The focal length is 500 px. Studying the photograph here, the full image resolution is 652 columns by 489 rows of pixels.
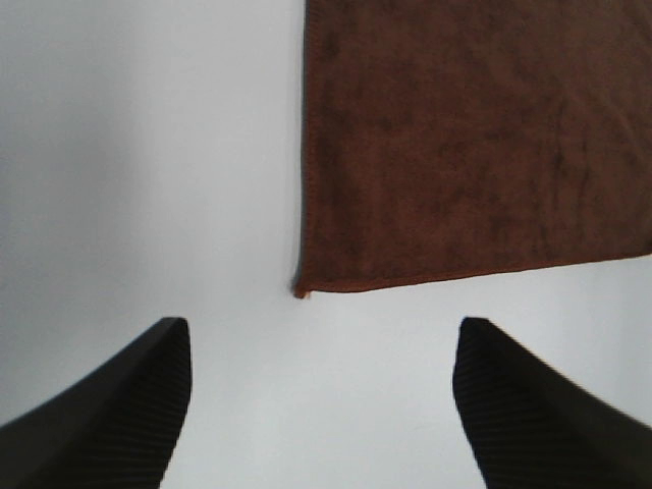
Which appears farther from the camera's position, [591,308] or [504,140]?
[591,308]

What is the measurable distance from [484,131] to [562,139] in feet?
0.250

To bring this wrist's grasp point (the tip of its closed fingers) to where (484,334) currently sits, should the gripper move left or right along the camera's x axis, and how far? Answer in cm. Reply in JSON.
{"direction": "right", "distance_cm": 3.4}

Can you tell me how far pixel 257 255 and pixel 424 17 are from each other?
153 mm

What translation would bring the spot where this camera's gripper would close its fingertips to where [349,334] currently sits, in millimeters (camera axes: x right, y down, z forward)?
(12, 21, 116)

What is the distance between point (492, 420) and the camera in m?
0.100

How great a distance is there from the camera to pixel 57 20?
0.568 feet

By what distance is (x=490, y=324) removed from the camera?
4.46 inches

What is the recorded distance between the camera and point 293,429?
221 millimetres

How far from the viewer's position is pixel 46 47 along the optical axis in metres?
0.171

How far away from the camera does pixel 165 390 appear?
10.2cm

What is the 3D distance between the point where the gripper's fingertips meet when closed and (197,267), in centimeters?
9.1

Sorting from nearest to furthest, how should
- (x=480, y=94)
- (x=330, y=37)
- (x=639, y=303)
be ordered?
(x=330, y=37) → (x=480, y=94) → (x=639, y=303)

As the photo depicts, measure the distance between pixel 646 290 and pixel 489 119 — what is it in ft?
0.728

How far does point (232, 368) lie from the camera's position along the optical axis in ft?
0.670

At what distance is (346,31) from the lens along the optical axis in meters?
0.237

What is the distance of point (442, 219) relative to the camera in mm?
270

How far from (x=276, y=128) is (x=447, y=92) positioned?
10.7 cm

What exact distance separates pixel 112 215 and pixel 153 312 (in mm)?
38

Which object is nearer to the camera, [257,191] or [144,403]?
[144,403]

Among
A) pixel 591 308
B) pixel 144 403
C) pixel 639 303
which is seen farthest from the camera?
pixel 639 303

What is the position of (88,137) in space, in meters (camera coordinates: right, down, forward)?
(-0.082, -0.030, 0.177)

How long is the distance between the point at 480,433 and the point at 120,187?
0.142m

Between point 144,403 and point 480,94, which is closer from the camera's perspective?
point 144,403

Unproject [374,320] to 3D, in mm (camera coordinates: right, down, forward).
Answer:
(25, 48, 245)

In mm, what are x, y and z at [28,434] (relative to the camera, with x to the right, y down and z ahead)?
(-41, 30, 71)

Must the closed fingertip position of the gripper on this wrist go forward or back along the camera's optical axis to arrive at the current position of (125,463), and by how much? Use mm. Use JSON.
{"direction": "back", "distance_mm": 36}
